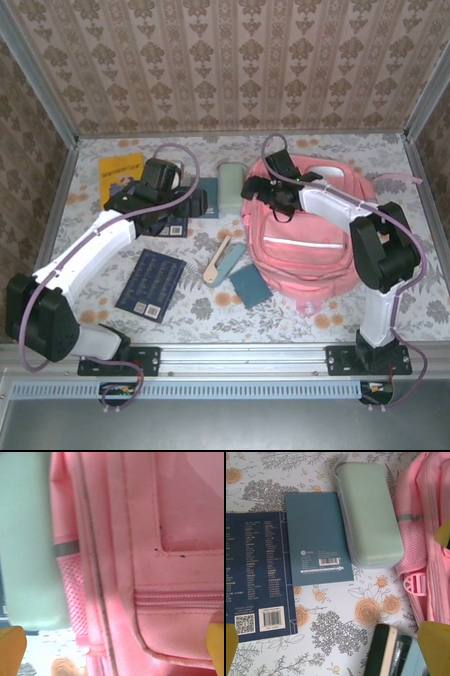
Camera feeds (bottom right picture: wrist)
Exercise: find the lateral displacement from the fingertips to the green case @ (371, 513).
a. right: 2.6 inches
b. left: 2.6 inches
a
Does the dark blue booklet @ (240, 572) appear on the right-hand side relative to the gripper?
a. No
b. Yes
a
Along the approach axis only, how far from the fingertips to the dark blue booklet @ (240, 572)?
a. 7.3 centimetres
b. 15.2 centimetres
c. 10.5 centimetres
b
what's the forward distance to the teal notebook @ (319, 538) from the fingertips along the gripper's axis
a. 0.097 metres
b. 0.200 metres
b
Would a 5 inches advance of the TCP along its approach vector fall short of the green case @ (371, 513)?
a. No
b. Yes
b
